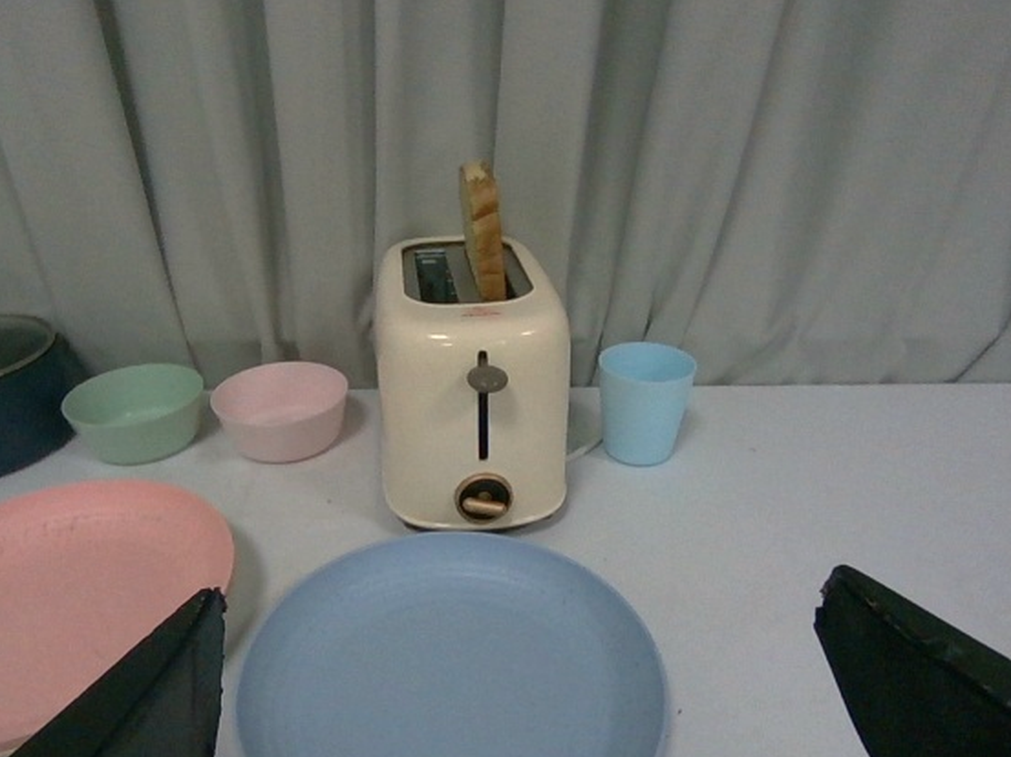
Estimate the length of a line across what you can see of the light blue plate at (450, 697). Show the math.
Physical span ≈ 22.4 cm
Edge pixels: (236, 696), (666, 696)
Span in the image = 666 − 236 = 430 px
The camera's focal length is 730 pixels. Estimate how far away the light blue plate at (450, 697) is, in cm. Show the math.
Depth = focal length × physical span / span in the image = 730 × 22.4 / 430 = 38.0 cm
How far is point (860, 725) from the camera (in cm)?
9.1
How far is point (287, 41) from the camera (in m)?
0.53
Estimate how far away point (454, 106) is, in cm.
56.7
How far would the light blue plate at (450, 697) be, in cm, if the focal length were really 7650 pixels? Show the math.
Depth = focal length × physical span / span in the image = 7650 × 22.4 / 430 = 398.5 cm
